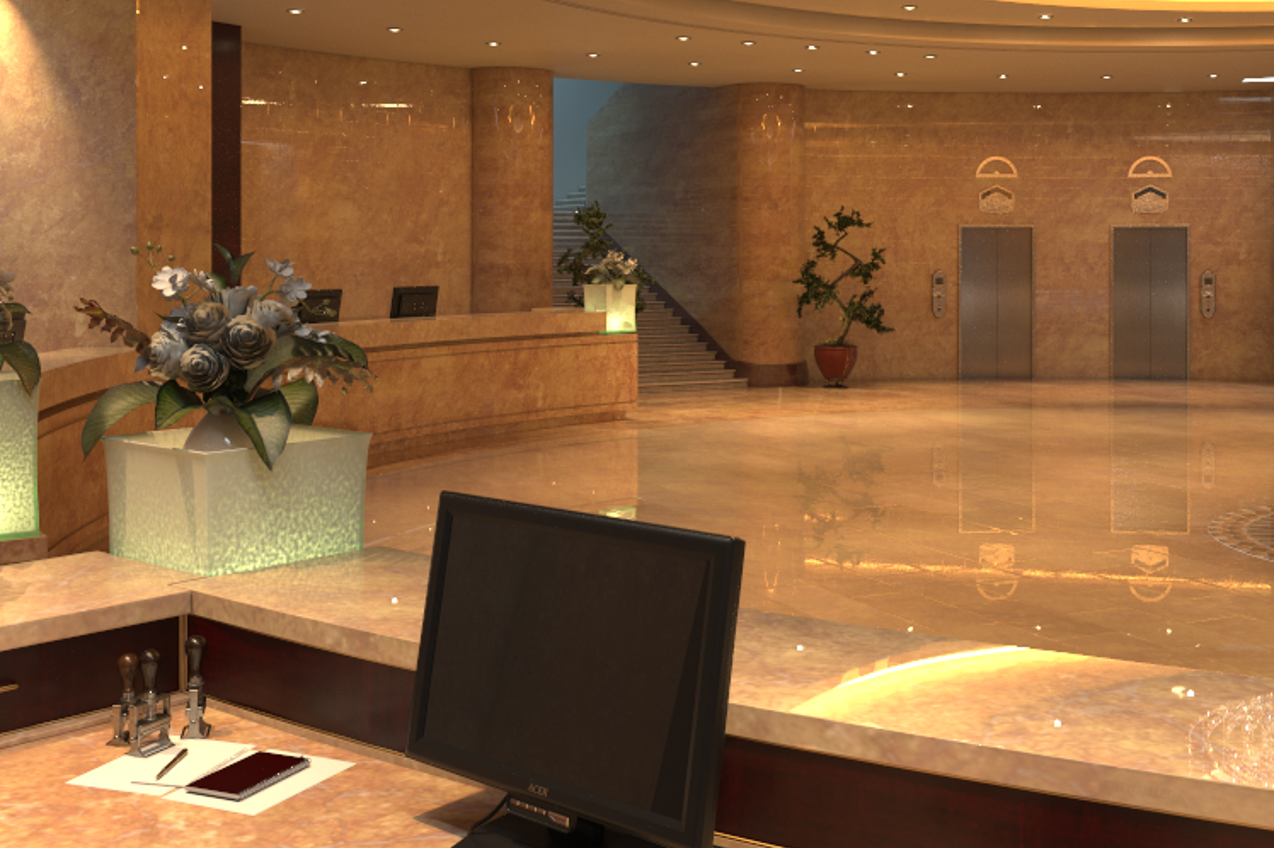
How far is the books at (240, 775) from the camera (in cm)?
247.2
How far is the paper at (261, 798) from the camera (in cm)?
246.9
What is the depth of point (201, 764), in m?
2.512
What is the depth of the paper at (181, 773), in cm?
254.8
